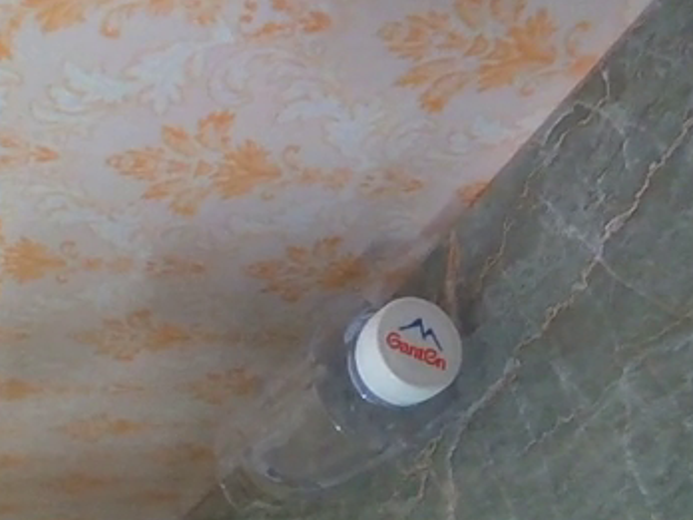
Input: With the gripper opened to 7.7 cm, will the white cap fit between the fingers?
Output: yes
Input: Say the depth of the white cap.
Output: about 24.8 cm
